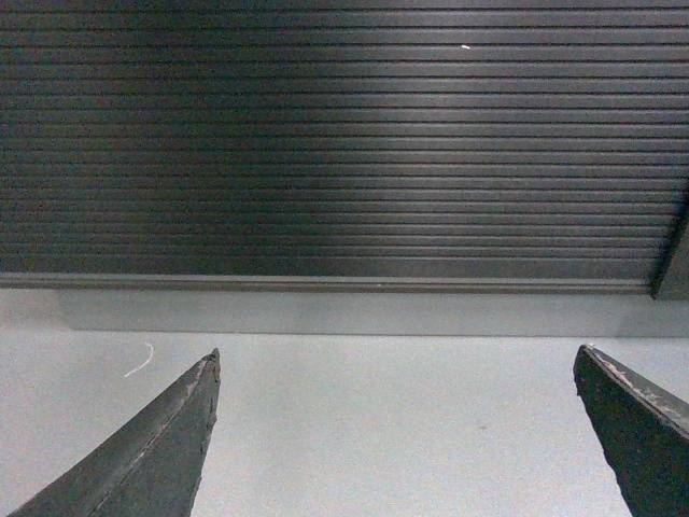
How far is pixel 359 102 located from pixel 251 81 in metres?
0.169

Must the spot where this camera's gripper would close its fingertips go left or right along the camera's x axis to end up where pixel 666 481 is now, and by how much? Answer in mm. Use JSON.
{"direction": "right", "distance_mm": 43}

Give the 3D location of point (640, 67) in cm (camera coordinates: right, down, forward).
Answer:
(43.2, -30.2, 64.8)

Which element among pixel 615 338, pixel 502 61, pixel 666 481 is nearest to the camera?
pixel 666 481

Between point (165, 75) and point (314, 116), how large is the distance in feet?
0.774

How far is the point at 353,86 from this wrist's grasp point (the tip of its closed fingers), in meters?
0.640

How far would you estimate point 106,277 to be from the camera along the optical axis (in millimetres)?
848

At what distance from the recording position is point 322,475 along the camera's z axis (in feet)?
2.231

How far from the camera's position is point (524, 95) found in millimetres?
663

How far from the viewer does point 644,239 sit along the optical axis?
798 millimetres

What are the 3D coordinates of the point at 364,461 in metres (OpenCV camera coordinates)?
(0.019, 0.315, 0.698)

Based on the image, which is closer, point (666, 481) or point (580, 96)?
point (666, 481)

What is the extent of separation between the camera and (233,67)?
65.2cm

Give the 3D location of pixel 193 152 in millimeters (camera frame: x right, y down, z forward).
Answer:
(-267, -192, 720)

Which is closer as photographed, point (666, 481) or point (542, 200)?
point (666, 481)

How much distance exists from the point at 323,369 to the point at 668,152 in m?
0.716

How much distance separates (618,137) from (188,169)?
0.716m

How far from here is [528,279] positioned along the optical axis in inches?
33.23

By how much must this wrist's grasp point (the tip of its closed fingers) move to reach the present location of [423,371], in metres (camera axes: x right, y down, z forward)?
(0.130, 0.181, 0.746)

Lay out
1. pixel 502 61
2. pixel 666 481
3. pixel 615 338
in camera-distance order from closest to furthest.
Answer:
pixel 666 481
pixel 502 61
pixel 615 338

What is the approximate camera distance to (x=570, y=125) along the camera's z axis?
691 millimetres

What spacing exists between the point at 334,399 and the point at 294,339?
0.605 feet

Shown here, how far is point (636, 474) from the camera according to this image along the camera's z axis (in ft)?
0.258

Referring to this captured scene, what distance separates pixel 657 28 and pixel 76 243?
1.024 metres

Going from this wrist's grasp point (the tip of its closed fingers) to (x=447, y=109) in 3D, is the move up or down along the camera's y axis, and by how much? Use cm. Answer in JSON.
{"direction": "up", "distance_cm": 27.2}

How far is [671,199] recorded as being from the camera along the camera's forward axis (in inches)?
29.93

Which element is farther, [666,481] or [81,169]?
[81,169]
